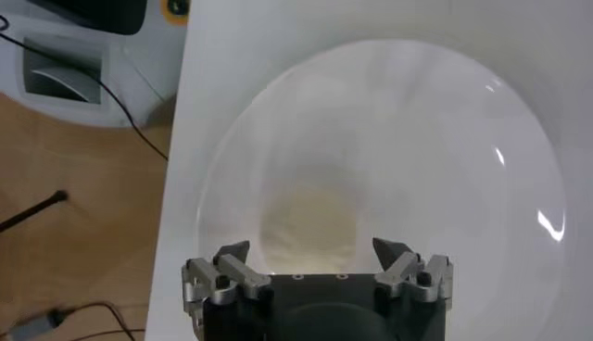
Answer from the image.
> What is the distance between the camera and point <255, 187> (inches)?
It's about 9.8 inches away.
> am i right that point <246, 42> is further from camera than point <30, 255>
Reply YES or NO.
NO.
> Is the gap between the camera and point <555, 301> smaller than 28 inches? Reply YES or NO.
YES.
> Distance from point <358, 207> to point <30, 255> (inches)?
About 45.5 inches, straight-line.
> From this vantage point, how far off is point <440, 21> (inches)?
Close to 10.5 inches.
